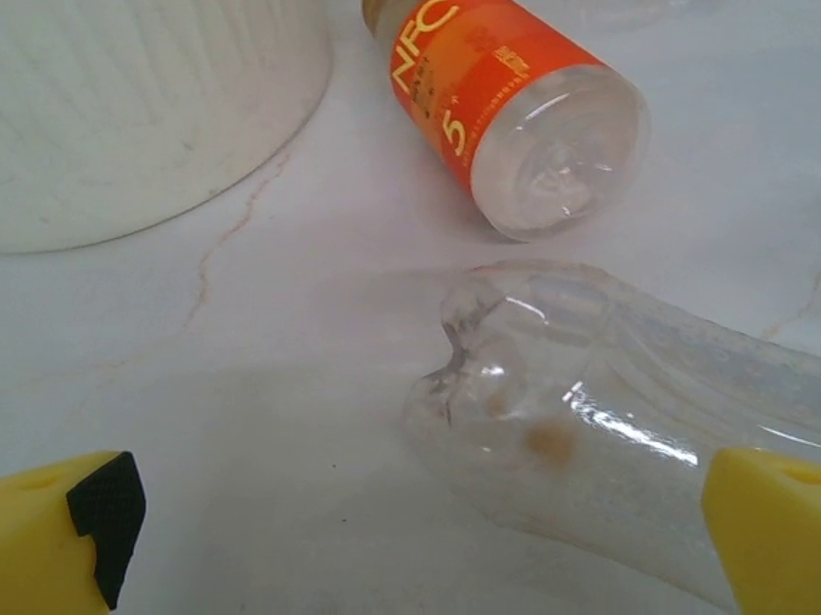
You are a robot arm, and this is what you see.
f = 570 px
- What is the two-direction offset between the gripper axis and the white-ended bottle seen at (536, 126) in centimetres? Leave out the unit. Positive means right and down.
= [3.4, -3.8]
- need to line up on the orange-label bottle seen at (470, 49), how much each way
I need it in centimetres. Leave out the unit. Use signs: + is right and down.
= [1.6, -5.7]
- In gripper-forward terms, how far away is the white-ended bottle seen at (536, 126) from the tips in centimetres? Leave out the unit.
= 9.7
